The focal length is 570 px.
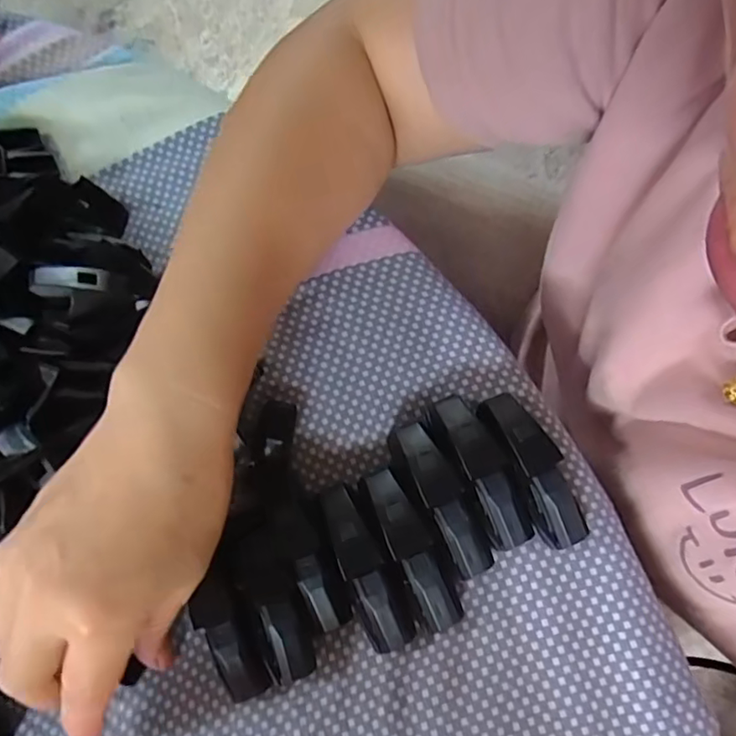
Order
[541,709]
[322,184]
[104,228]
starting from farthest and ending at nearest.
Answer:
[104,228], [322,184], [541,709]

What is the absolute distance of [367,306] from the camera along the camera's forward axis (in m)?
0.297

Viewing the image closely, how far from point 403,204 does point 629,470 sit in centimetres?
25.2

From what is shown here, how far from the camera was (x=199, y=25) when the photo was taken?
1535mm

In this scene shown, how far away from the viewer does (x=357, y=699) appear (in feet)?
0.758

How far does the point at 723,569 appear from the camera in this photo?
0.757ft

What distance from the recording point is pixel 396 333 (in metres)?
0.292

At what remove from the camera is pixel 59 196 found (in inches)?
12.21

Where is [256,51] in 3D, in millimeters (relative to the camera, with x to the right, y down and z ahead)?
(-278, -783, 1499)

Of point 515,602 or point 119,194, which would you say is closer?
point 515,602

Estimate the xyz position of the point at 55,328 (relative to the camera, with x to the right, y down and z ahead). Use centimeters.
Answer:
(-14.4, -1.8, 26.3)

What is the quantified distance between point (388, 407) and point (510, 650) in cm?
12.1

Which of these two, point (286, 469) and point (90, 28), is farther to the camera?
point (90, 28)

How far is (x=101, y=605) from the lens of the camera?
179 millimetres

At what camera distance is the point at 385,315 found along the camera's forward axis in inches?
11.63

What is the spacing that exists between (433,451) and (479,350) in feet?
0.201

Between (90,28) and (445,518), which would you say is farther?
(90,28)

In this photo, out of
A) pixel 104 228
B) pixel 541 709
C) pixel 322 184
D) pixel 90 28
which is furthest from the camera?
pixel 90 28

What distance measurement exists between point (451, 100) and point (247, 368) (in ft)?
0.464

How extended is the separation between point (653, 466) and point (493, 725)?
134 mm

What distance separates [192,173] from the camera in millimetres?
331

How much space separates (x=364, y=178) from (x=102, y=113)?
17.0cm

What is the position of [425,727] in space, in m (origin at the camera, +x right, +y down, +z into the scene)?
(0.024, 0.150, 0.227)
